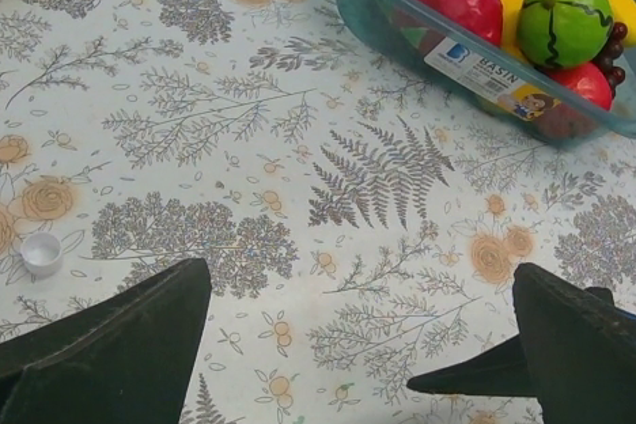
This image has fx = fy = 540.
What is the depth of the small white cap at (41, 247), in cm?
30.0
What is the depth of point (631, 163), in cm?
61.0
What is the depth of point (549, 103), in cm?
48.5
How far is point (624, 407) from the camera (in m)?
0.09
